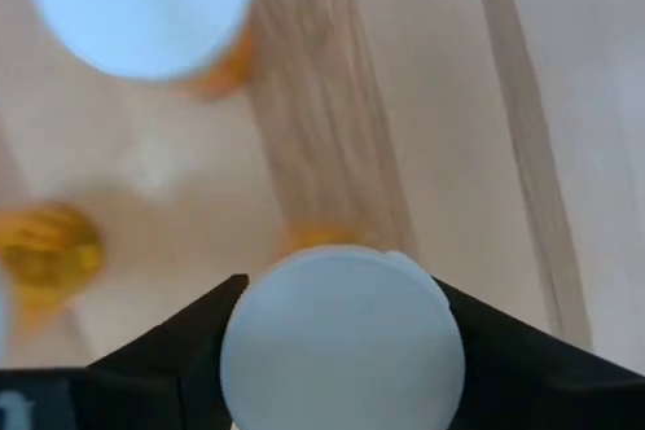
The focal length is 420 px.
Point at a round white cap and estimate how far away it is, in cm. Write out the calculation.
Position in the image: (150, 30)
Endpoints: (53, 31), (241, 31)
Apparent size = 241 - 53 = 188 px
True size ≈ 3.8 cm
Depth = focal length * true size / apparent size = 420 * 3.8 / 188 = 8.5 cm
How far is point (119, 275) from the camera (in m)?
0.159
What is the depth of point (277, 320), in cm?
7.6
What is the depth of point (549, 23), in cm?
15.0
